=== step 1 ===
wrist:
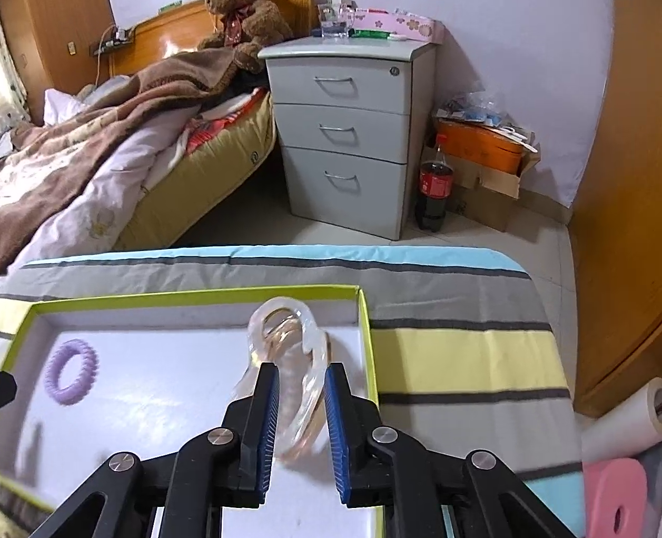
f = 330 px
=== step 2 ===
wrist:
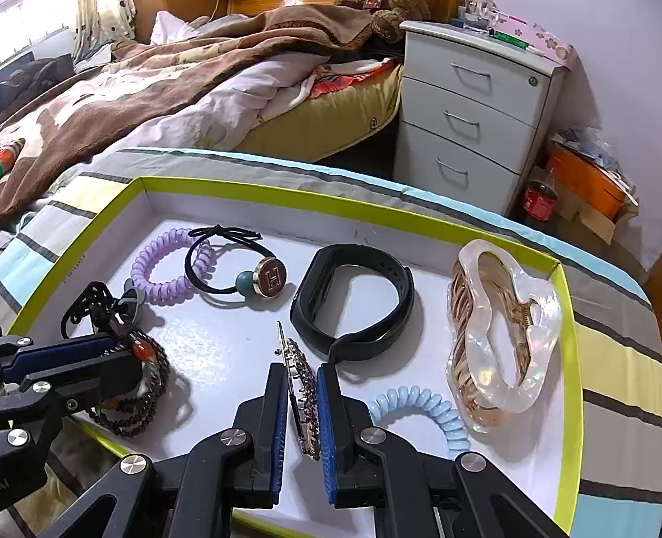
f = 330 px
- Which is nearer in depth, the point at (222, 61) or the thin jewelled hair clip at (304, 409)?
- The thin jewelled hair clip at (304, 409)
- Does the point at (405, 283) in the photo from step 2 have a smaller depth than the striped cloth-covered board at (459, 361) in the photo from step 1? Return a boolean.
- True
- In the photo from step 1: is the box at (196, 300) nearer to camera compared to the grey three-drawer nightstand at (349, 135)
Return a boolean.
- True
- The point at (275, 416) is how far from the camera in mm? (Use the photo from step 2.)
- About 85 millimetres
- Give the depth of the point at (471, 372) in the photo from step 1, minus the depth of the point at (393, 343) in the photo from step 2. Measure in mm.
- 30 millimetres
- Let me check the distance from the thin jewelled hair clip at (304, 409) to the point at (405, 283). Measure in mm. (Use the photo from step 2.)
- About 78 millimetres
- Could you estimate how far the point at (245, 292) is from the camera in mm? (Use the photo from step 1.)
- About 193 millimetres
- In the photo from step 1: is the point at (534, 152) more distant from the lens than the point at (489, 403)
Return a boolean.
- True
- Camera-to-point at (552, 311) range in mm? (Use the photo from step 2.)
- About 116 millimetres
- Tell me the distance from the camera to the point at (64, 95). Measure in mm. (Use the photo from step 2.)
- About 734 millimetres
